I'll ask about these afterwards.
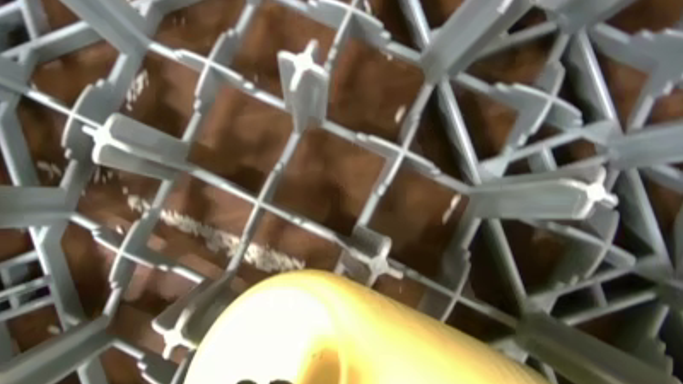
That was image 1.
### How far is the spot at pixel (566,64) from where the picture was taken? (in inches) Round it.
Estimated at 9 inches.

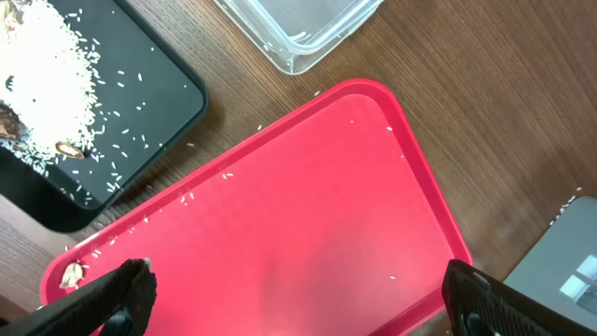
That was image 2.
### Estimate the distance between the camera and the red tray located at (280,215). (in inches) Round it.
13 inches.

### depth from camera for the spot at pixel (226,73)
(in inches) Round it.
12 inches, roughly.

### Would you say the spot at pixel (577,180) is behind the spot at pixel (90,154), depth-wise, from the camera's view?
Yes

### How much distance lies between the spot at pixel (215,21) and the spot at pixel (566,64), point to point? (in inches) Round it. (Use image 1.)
Around 5 inches.

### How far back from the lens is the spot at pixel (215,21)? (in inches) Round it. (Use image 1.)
9 inches.

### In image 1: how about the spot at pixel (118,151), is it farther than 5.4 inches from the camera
Yes

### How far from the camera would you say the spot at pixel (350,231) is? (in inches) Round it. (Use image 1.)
Roughly 9 inches from the viewpoint.

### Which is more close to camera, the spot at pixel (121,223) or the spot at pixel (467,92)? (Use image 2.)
The spot at pixel (121,223) is closer to the camera.

